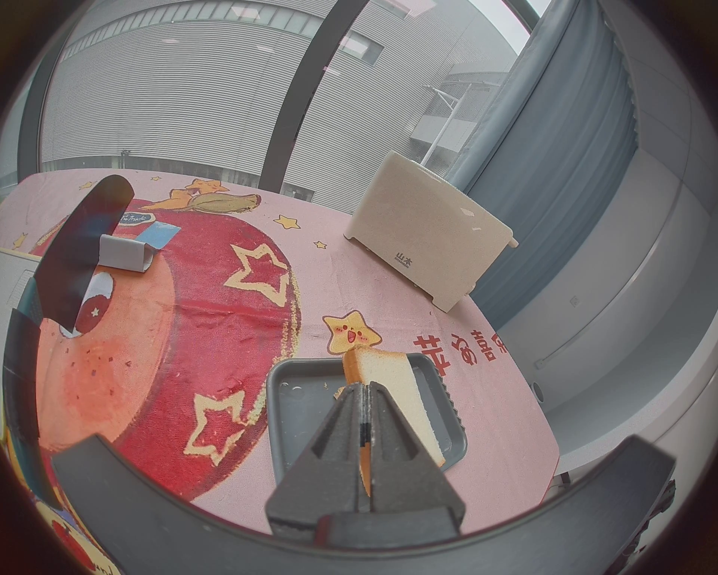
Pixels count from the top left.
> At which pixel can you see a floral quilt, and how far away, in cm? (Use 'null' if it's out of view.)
null
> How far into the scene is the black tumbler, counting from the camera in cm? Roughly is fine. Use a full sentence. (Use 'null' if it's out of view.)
null
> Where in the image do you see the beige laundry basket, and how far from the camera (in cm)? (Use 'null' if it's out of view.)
null
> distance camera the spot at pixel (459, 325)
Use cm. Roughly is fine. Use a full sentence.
The distance from the camera to the spot at pixel (459, 325) is 31 centimetres.
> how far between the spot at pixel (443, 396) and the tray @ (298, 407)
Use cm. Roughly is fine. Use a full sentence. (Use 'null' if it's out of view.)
distance from the spot at pixel (443, 396) to the tray @ (298, 407) is roughly 14 centimetres
